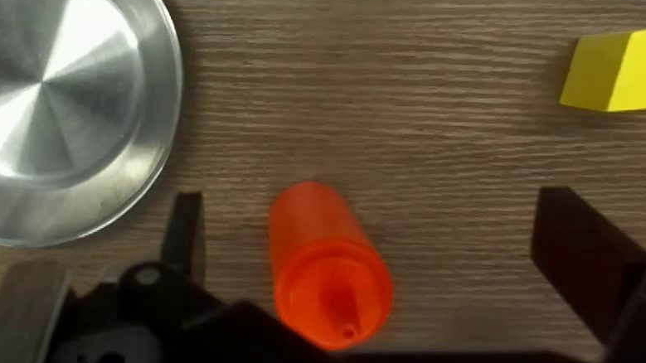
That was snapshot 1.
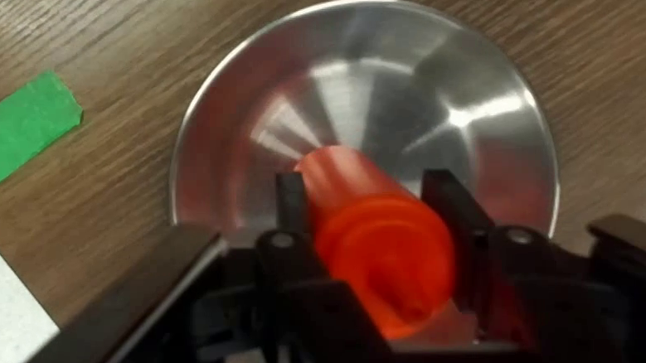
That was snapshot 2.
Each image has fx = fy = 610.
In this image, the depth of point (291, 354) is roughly 4 inches.
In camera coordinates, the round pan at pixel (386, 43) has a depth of 9 inches.
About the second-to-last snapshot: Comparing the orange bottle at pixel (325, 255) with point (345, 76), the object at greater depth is point (345, 76).
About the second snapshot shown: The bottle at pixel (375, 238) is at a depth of 5 inches.
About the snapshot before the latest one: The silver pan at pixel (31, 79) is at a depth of 10 inches.
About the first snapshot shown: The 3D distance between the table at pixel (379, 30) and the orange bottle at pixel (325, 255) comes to 5 inches.
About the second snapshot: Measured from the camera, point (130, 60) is 9 inches away.
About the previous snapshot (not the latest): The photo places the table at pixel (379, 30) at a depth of 10 inches.
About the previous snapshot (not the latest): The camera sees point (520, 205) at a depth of 11 inches.
